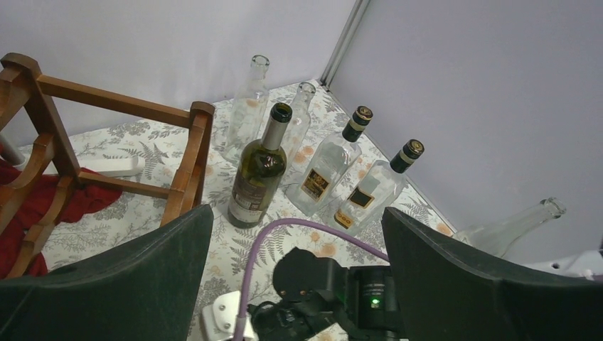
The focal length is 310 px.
What's the forward offset of the wine bottle located at (262, 165) from the fingertips along the tool axis (millimetres)? Answer in a sentence.
Answer: Counting only the direction the gripper points, the wine bottle located at (262, 165) is ahead of the jaw tips by 222 mm.
left/right distance from the fingertips to the wine bottle located at (262, 165)
Use millimetres. Answer in a sentence.
Answer: With respect to the gripper tips, the lateral displacement of the wine bottle located at (262, 165) is 58 mm left.
